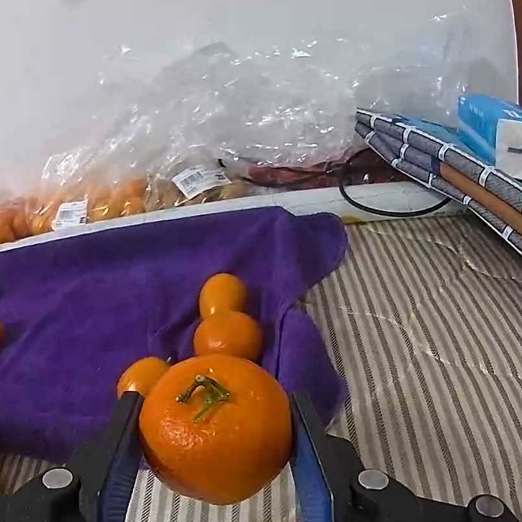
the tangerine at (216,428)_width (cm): 4.3
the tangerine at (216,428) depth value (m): 0.097
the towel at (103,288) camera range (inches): 13.7
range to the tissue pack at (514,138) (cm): 26.2
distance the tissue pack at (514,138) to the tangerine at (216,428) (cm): 36.0
